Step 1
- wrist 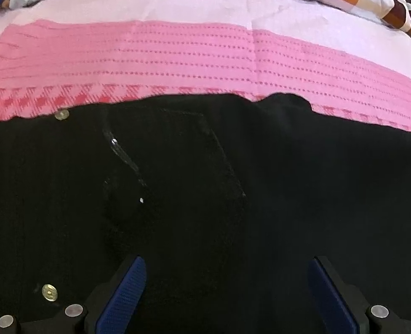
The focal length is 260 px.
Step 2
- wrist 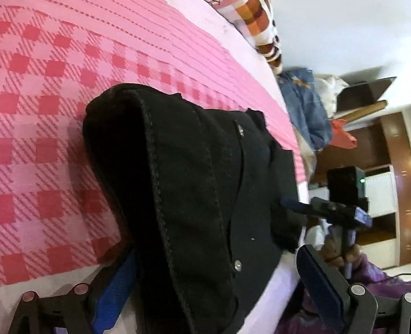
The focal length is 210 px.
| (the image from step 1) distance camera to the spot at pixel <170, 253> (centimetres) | 15.1 |
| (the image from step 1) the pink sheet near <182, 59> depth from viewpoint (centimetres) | 27.3 |
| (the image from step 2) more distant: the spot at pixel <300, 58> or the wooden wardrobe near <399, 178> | wooden wardrobe near <399, 178> |
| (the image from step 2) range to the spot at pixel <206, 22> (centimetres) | 33.3 |
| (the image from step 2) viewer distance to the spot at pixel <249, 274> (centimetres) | 18.6 |
